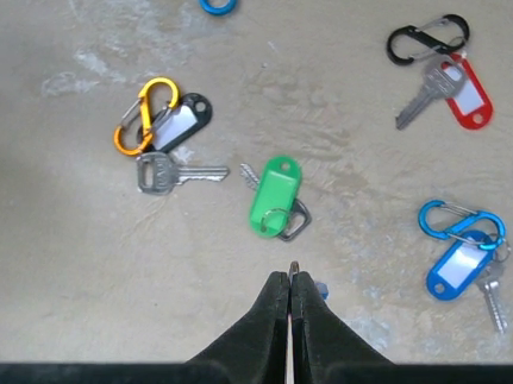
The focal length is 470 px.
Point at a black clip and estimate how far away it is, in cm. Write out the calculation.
Position in the image: (437, 46)
Opposite edges: (387, 51), (469, 28)
Apparent size = sqrt((469 - 387)^2 + (51 - 28)^2) = 85 px
Real size ≈ 5.2 cm
Distance from the camera = focal length * real size / apparent size = 470 * 5.2 / 85 = 28.8 cm
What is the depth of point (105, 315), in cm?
27.5
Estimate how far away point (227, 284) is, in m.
0.28
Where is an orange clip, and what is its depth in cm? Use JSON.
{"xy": [144, 98], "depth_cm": 27.1}
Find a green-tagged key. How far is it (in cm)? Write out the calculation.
Position in the image: (281, 177)
Opposite edges: (263, 236), (287, 157)
Apparent size = sqrt((287 - 263)^2 + (236 - 157)^2) = 83 px
Real size ≈ 4.9 cm
Distance from the camera = focal length * real size / apparent size = 470 * 4.9 / 83 = 27.7 cm
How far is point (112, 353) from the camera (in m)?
0.28
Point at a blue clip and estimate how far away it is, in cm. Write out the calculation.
Position in the image: (471, 216)
Opposite edges: (458, 239), (466, 208)
Apparent size = sqrt((466 - 458)^2 + (239 - 208)^2) = 32 px
Real size ≈ 2.0 cm
Distance from the camera = focal length * real size / apparent size = 470 * 2.0 / 32 = 29.4 cm
